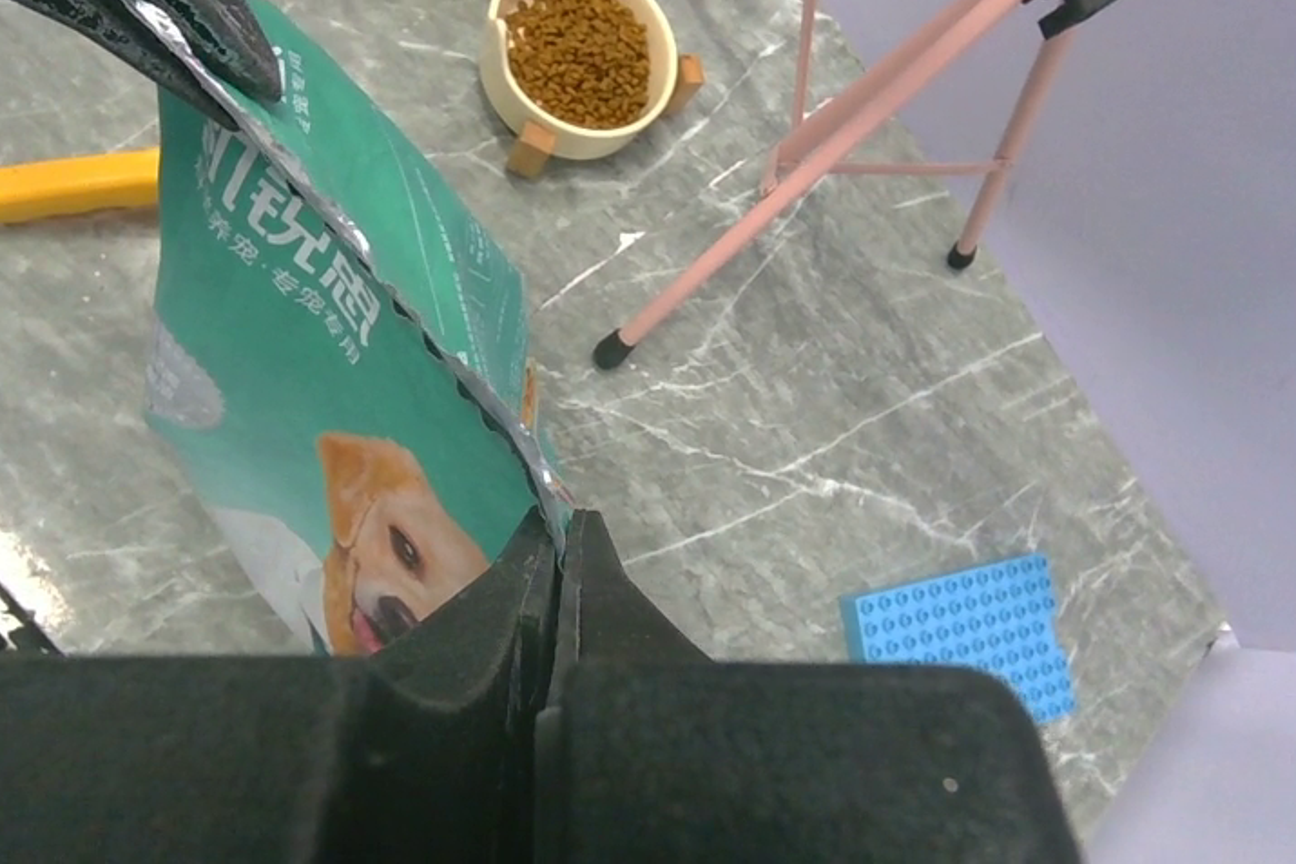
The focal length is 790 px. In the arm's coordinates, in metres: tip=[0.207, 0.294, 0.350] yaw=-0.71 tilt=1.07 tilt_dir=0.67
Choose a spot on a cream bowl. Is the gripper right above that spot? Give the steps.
Cream bowl: at (584, 144)
Going straight down, the gripper lands at: (399, 549)
Gap right in the picture ~ 0.101 m
Gap up in the picture ~ 0.258 m
Picture right, in the arm's axes = (cos(yaw), sin(yaw)) = (cos(-0.71), sin(-0.71)) = (0.758, -0.652)
Picture up, in the arm's axes = (-sin(yaw), cos(yaw)) = (0.652, 0.758)
Move = gap right * picture right + gap up * picture up = 0.101 * (0.758, -0.652) + 0.258 * (0.652, 0.758) = (0.245, 0.130) m
New position = tip + move = (0.207, 0.294) + (0.245, 0.130) = (0.452, 0.424) m
Distance to move = sqrt(0.245**2 + 0.130**2) = 0.277 m
Lined up (within 0.02 m)? 0.277 >= 0.02, so no
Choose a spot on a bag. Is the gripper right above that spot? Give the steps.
Bag: at (305, 341)
Going straight down, the gripper lands at: (399, 549)
Gap right in the picture ~ -0.051 m
Gap up in the picture ~ 0.046 m
Picture right, in the arm's axes = (cos(yaw), sin(yaw)) = (cos(-0.71), sin(-0.71)) = (0.758, -0.652)
Picture up, in the arm's axes = (-sin(yaw), cos(yaw)) = (0.652, 0.758)
Move = gap right * picture right + gap up * picture up = -0.051 * (0.758, -0.652) + 0.046 * (0.652, 0.758) = (-0.009, 0.068) m
New position = tip + move = (0.207, 0.294) + (-0.009, 0.068) = (0.198, 0.362) m
Distance to move = sqrt((-0.009)**2 + 0.068**2) = 0.069 m
Lined up (within 0.02 m)? 0.069 >= 0.02, so no
